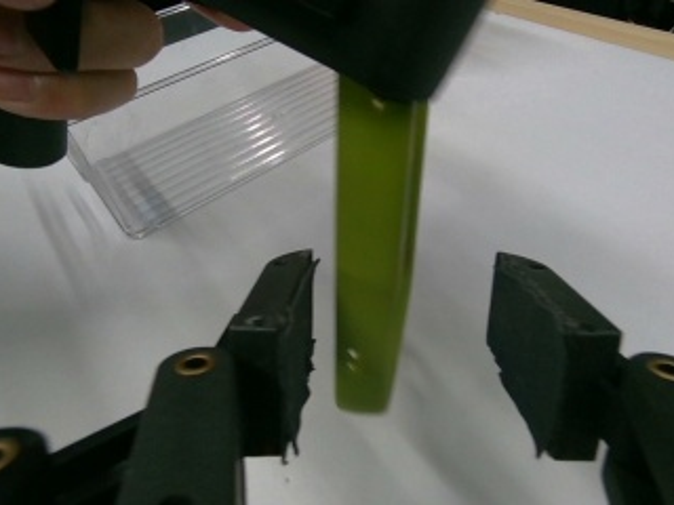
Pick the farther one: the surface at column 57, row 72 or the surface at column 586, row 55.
the surface at column 586, row 55
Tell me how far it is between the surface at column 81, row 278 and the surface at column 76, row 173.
10.4 centimeters
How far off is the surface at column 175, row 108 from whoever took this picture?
35.9 centimeters
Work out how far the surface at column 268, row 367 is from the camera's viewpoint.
7.3 centimeters
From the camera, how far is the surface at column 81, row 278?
24.5 centimeters
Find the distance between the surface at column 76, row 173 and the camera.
31.4 centimeters
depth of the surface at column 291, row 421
8.0 centimeters
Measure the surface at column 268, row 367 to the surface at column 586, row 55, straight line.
36.9 centimeters
